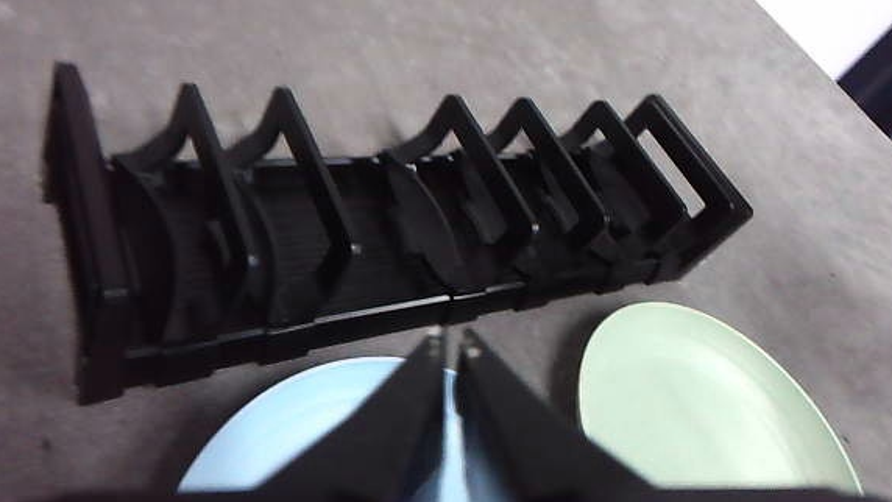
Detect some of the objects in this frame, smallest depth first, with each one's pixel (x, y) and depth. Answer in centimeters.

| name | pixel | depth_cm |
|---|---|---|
| black dish rack | [191, 256] | 33.5 |
| light green plate | [677, 395] | 44.2 |

